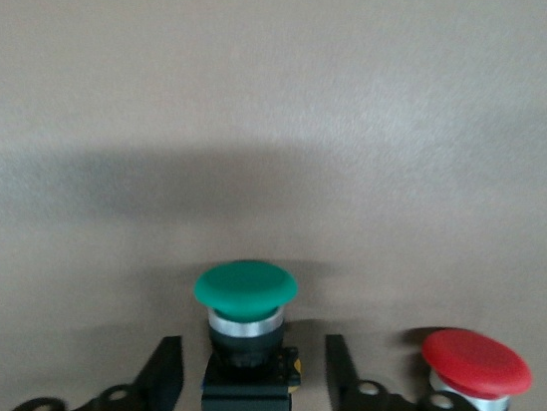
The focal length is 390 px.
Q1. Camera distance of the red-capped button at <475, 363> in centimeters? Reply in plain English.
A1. Estimated at 14.3 centimeters.

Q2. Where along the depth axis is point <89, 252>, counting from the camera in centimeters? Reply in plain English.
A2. Roughly 16.0 centimeters.

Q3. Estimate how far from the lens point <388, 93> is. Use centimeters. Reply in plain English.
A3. 14.9 centimeters or so.

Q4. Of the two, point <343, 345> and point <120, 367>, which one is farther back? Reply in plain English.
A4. I think point <120, 367>.

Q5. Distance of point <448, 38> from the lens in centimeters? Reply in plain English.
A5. Roughly 14.6 centimeters from the viewpoint.

